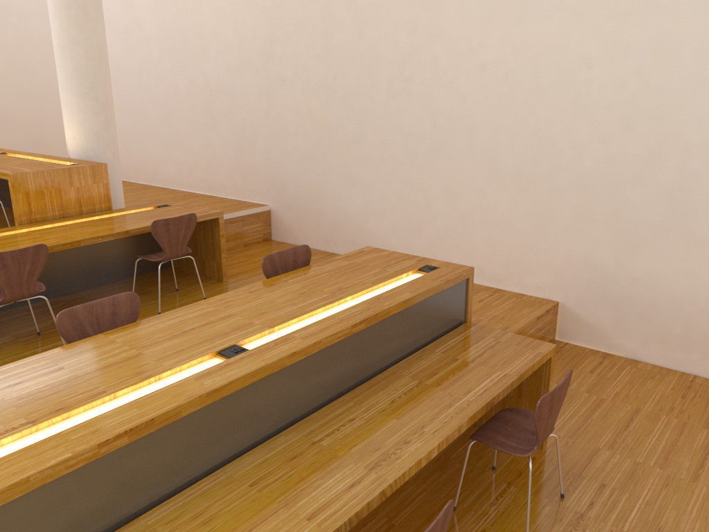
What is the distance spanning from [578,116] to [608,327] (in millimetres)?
1536

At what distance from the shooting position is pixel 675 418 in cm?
365

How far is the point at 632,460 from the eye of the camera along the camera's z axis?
3.24m

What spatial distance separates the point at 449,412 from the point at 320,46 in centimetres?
407

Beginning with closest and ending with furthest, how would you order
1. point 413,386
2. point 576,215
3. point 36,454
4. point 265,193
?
point 36,454
point 413,386
point 576,215
point 265,193

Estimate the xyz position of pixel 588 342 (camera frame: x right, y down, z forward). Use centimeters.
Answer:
(176, 58, 462)

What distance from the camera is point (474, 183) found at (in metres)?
4.92

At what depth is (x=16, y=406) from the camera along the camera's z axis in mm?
1982

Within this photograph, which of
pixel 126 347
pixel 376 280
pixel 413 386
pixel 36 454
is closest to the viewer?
pixel 36 454

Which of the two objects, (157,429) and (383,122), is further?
(383,122)

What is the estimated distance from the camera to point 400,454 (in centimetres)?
226

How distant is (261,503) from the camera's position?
200cm

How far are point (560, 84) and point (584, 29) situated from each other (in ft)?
1.24

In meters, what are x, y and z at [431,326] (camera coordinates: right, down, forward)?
(0.41, 0.32, 3.23)

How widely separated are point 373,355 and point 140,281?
9.96 feet

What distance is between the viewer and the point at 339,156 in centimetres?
574

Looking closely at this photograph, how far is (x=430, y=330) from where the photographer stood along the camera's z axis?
3.23m

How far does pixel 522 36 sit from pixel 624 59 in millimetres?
744

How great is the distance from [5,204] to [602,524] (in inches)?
244

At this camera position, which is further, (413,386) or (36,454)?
(413,386)

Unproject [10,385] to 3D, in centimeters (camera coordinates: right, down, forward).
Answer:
(-119, 41, 212)

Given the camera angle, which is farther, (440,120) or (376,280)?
(440,120)

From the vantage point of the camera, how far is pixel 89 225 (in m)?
4.53
